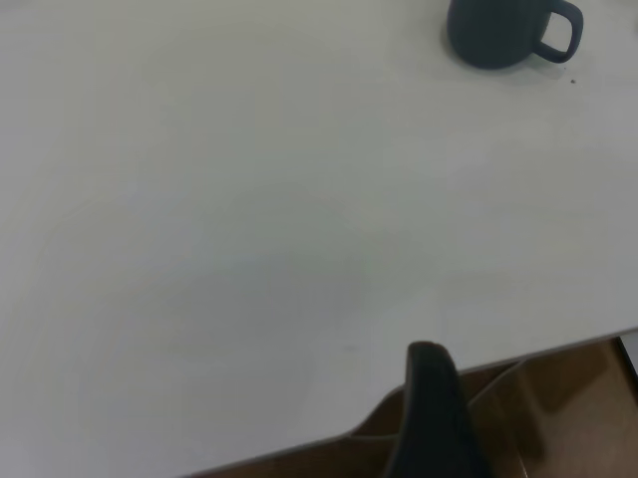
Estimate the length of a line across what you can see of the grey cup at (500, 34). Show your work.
Physical size: about 12.1 cm
Edges: (447, 34), (582, 34)
Size in pixels = 582 - 447 = 135 px
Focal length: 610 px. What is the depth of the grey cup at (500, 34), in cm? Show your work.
Distance = focal length * physical size / size in pixels = 610 * 12.1 / 135 = 54.7 cm
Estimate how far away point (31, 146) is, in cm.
55.4
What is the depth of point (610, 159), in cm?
54.8
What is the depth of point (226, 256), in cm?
50.6
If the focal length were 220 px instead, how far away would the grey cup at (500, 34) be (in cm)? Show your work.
Distance = focal length * physical size / size in pixels = 220 * 12.1 / 135 = 19.7 cm
